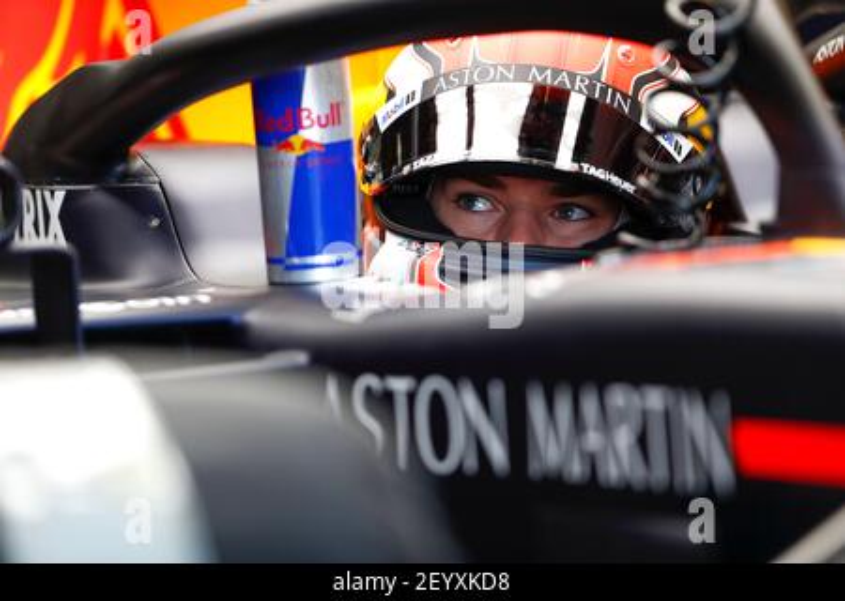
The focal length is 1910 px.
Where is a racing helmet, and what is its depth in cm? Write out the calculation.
Location: (526, 126)
Endpoints: (361, 134), (703, 111)
Span in pixels = sqrt((703 - 361)**2 + (134 - 111)**2) = 343 px
Real span ~ 27.0 cm
Depth = focal length * real span / span in pixels = 1910 * 27.0 / 343 = 150.3 cm
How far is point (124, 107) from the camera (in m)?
1.23
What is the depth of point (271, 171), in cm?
122.4
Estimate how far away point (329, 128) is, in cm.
122.8
